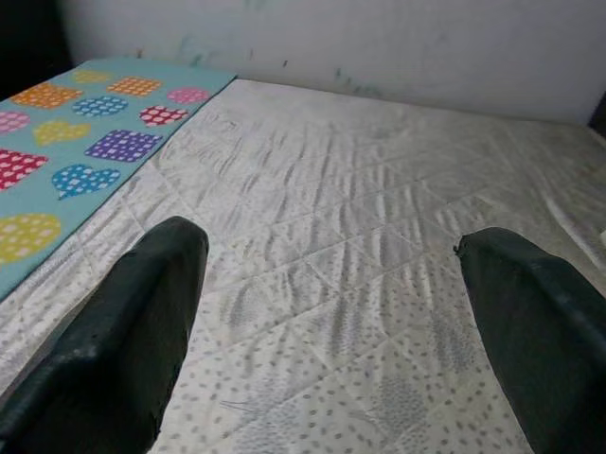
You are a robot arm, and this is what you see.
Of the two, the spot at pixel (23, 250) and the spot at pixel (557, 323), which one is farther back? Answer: The spot at pixel (23, 250), it's more distant.
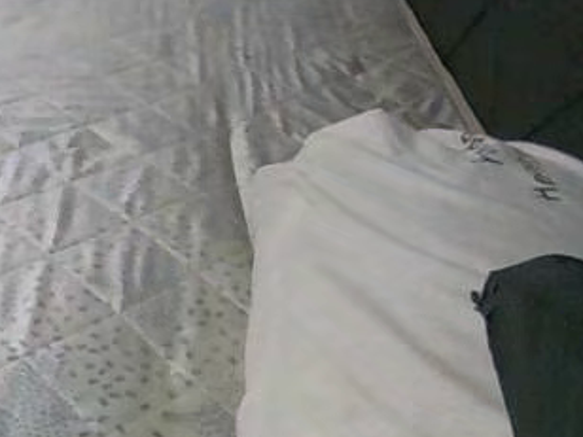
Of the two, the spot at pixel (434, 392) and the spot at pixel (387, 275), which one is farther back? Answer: The spot at pixel (387, 275), it's more distant.
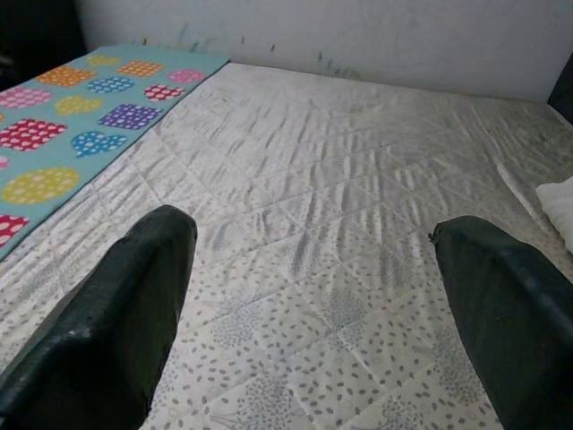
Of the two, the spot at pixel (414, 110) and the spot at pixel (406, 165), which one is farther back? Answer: The spot at pixel (414, 110), it's more distant.
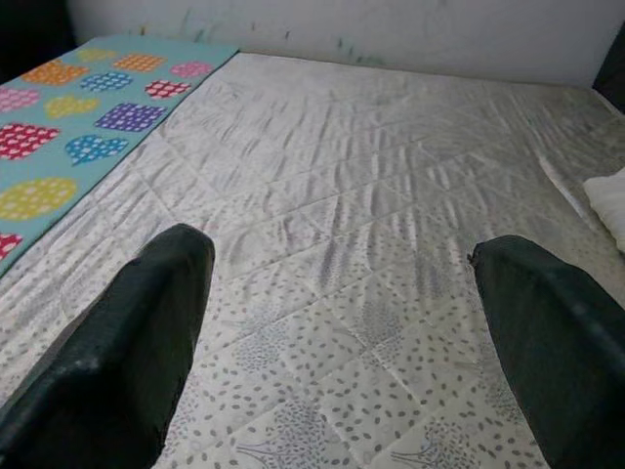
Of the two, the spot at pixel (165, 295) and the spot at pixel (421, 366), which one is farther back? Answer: The spot at pixel (421, 366), it's more distant.
